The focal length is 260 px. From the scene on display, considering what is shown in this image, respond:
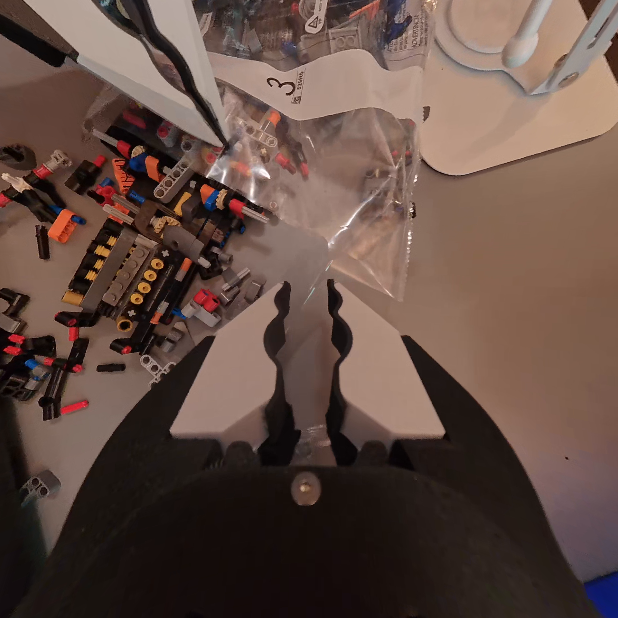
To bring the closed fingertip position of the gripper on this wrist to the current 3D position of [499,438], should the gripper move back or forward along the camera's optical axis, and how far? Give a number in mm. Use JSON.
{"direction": "back", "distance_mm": 90}

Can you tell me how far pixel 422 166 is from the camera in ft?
0.656

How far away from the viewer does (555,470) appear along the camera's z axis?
7.00 inches

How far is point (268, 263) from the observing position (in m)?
0.190

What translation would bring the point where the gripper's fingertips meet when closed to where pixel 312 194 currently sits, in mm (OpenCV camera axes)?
(2, -69, 39)

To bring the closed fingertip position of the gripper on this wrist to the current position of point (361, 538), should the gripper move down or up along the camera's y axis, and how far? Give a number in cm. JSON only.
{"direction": "down", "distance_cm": 5.3}

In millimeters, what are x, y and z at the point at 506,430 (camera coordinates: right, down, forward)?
(137, 85, 180)

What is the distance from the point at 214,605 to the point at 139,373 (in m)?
0.176

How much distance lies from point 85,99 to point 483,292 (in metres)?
0.334

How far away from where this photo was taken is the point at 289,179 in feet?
0.615

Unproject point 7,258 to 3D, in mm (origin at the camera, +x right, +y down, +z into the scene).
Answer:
(-215, -36, 185)

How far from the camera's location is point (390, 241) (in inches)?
6.99

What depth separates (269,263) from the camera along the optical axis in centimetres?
19.0

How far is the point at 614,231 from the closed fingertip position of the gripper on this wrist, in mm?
240

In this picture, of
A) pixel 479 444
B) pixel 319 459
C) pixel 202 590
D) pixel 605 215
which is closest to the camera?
pixel 202 590

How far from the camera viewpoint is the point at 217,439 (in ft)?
0.204

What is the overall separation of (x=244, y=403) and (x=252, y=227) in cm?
15.1

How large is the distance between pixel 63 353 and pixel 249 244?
0.148 m

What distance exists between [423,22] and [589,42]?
0.100 meters

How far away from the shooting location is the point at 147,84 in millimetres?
119

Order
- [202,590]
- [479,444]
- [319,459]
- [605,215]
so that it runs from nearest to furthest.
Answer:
[202,590]
[479,444]
[319,459]
[605,215]

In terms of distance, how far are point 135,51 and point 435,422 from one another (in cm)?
18.3

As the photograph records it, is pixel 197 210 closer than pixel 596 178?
Yes

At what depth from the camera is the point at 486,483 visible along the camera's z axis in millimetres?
54

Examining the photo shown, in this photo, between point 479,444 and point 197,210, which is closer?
point 479,444

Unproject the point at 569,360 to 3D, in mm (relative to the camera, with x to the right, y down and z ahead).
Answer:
(187, 37, 186)

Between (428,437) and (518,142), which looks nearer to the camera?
(428,437)
